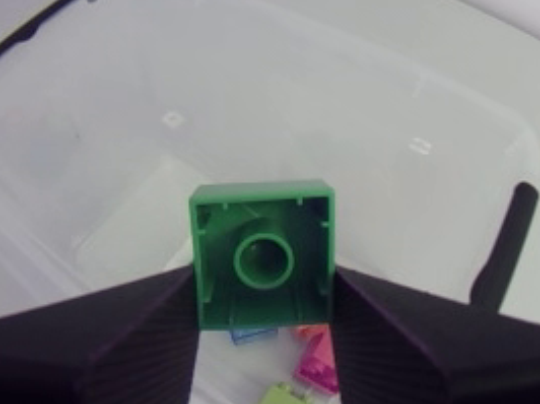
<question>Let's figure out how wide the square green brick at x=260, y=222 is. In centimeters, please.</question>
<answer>3.2 cm</answer>
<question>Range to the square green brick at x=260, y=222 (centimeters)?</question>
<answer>10.7 cm</answer>
